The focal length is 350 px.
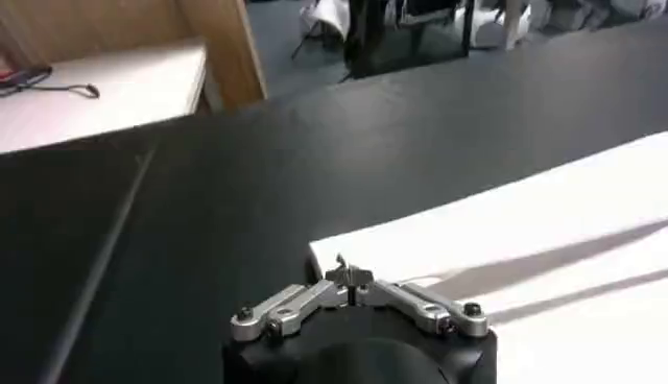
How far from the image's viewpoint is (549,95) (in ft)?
1.55

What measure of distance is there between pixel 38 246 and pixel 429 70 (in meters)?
0.60

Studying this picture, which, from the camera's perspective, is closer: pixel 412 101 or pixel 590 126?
pixel 590 126

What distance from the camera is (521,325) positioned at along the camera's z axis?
0.695 ft

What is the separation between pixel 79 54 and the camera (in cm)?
115.2

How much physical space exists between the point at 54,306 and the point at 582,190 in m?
0.49

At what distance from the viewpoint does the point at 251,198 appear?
1.287 ft

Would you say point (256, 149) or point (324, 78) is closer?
point (256, 149)

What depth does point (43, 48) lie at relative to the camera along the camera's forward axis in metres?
1.12

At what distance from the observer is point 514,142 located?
404mm

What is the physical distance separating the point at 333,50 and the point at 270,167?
3183 millimetres

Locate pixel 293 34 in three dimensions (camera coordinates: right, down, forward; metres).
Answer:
(-0.433, -1.805, 3.936)

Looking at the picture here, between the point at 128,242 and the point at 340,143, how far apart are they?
0.27 metres

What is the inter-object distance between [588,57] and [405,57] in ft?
3.60

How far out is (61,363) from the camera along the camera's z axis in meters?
0.27

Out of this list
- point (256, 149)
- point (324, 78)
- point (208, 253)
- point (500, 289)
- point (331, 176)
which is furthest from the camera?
point (324, 78)

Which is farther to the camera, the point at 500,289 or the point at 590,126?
the point at 590,126

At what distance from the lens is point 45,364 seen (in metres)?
0.27

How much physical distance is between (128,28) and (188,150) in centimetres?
94.4

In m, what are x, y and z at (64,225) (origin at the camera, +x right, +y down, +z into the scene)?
(-0.311, 0.039, 0.397)

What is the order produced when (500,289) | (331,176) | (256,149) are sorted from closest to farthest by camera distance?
(500,289) → (331,176) → (256,149)

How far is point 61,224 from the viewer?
400mm

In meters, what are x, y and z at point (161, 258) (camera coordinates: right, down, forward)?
(-0.168, 0.065, 0.338)
